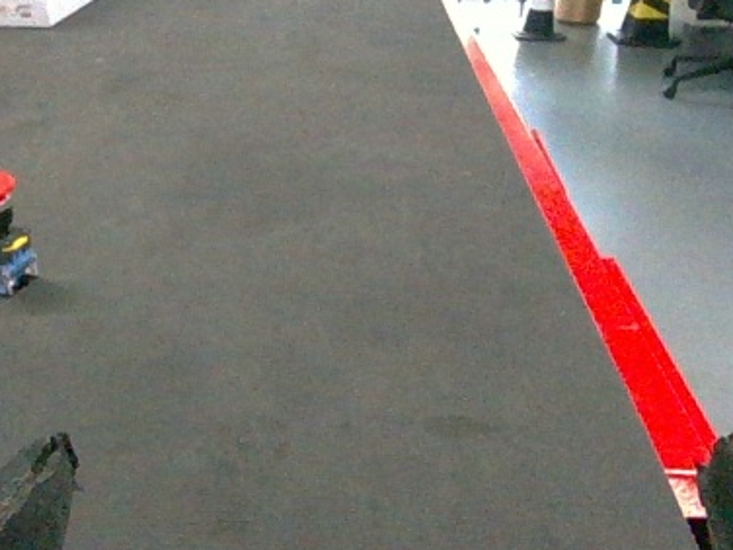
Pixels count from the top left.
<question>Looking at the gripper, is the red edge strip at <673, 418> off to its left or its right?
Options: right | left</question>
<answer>right</answer>
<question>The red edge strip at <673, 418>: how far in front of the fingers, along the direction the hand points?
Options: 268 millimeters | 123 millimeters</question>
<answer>268 millimeters</answer>
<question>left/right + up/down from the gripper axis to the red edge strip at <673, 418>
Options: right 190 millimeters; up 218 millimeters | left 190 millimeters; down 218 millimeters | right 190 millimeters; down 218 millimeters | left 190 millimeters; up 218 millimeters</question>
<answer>right 190 millimeters; down 218 millimeters</answer>
